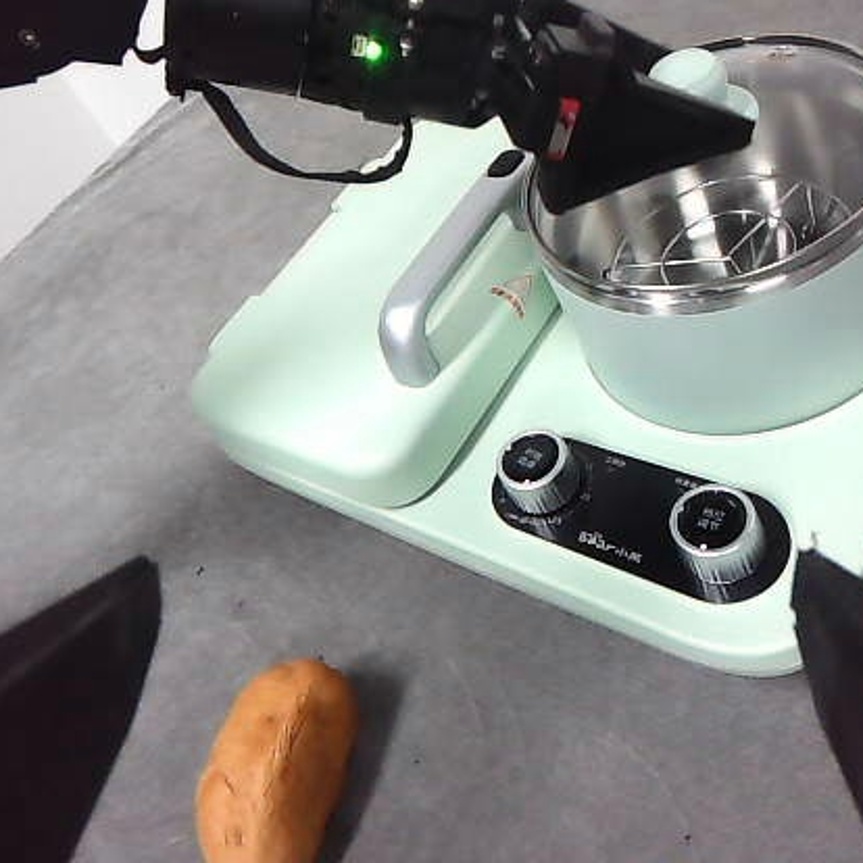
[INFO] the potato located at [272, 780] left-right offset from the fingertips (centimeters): 8.4 left
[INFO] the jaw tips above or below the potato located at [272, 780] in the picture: above
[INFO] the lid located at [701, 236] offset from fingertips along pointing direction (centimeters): 30.2
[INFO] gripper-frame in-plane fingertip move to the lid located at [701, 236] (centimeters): 9.9 right, 2.7 down
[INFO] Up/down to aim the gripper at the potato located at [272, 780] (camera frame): down
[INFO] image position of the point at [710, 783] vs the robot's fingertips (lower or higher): lower
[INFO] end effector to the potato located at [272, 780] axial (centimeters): 19.6
